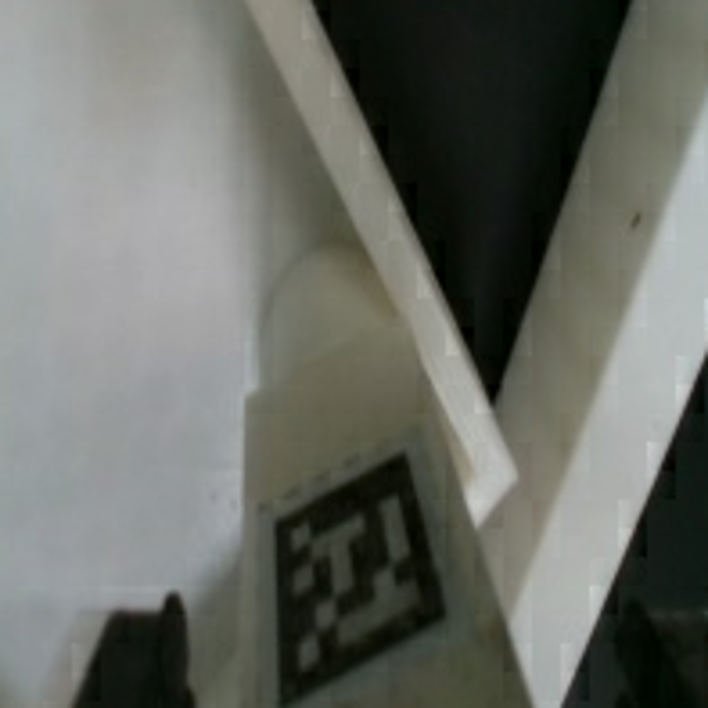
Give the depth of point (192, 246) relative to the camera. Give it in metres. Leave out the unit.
0.121
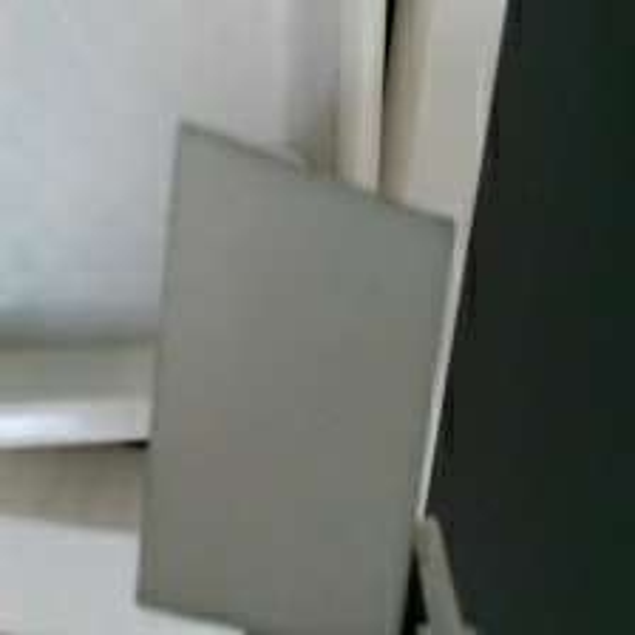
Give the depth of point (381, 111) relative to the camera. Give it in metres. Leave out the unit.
0.120
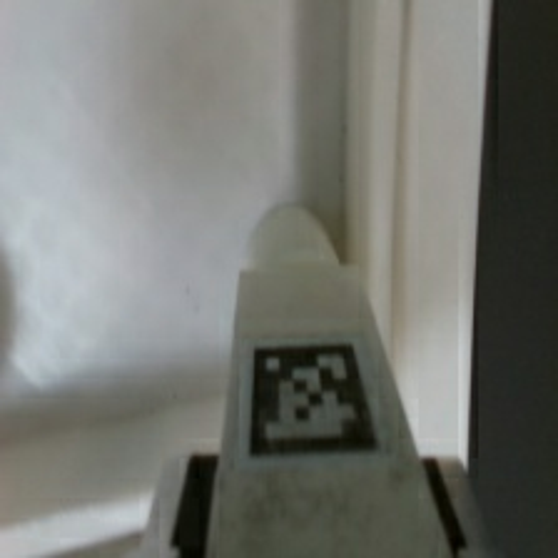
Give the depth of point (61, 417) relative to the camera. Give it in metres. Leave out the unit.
0.123
